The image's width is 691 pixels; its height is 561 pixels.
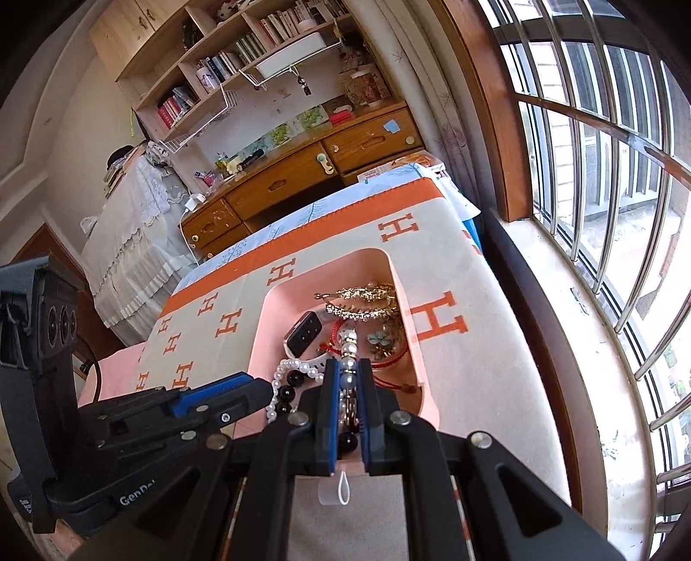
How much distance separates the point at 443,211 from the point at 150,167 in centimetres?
151.6

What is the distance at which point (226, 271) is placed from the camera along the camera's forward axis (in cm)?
48.7

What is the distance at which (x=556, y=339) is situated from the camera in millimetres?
478

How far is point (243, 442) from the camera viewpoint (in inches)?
2.72

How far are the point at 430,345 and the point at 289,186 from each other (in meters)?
0.970

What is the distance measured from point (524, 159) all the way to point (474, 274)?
64.4cm

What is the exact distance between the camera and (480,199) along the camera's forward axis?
0.904 meters

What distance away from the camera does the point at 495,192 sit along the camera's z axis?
0.719 metres

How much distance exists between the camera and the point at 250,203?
3.406 feet

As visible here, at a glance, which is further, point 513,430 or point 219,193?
point 219,193

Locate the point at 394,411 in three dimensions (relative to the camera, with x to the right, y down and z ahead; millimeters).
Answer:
(16, 39, 83)

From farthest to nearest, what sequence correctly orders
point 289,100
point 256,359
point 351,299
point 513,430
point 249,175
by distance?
point 289,100 > point 249,175 > point 351,299 > point 256,359 > point 513,430

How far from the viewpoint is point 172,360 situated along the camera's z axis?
1.219ft

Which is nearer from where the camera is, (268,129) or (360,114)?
(360,114)

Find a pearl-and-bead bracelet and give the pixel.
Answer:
(350, 341)

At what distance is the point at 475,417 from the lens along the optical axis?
0.461 ft

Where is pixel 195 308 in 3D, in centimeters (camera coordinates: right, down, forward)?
(-28.8, 2.1, 44.8)

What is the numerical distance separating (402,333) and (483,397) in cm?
7.9
